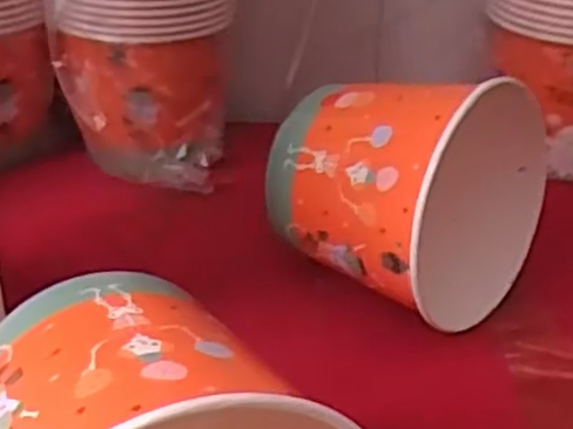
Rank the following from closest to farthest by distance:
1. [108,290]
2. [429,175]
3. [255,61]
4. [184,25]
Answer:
[108,290]
[429,175]
[184,25]
[255,61]

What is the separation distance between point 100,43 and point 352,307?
0.316m

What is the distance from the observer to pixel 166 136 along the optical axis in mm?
734

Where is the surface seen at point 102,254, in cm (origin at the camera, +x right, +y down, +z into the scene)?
(-14.5, 3.2, 63.7)

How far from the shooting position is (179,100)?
717 mm

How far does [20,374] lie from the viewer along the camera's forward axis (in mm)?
312

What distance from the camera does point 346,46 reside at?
846 mm

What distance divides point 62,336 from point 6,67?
1.466ft

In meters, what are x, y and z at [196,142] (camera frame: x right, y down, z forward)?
(-0.081, -0.065, 0.730)

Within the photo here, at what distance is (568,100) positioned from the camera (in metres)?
0.706

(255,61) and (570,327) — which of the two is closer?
(570,327)

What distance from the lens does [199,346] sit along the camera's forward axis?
1.018ft

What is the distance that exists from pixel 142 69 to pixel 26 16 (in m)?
0.108

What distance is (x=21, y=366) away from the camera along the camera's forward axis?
318 mm

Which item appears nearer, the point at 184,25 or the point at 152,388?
the point at 152,388

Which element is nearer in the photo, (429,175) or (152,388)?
(152,388)

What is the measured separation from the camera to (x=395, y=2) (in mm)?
848

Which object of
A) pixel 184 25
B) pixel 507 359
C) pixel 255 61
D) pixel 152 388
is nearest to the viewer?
pixel 152 388

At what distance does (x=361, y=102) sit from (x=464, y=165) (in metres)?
0.086

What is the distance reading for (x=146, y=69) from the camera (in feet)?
2.243

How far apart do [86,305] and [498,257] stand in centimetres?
32.2

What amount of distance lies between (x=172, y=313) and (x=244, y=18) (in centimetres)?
51.2

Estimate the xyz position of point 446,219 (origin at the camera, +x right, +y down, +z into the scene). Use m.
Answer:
(0.098, 0.003, 0.500)
